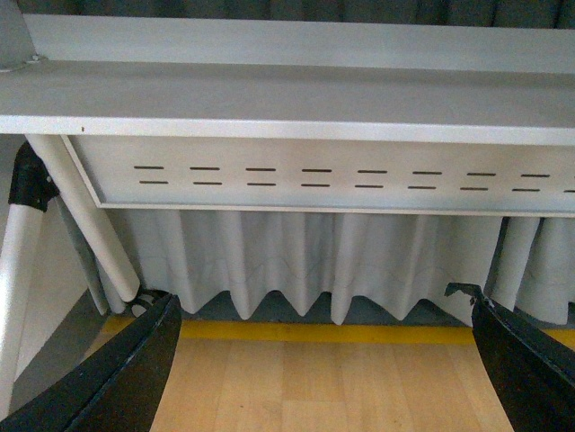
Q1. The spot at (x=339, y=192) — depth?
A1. 0.585 metres

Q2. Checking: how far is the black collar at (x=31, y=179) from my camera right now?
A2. 0.519 metres

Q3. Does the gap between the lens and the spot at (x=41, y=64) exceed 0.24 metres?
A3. yes

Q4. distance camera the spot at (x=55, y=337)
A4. 0.651 metres

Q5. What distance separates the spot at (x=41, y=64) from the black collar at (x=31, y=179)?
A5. 0.188 metres

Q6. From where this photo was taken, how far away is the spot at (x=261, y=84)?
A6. 0.502 metres

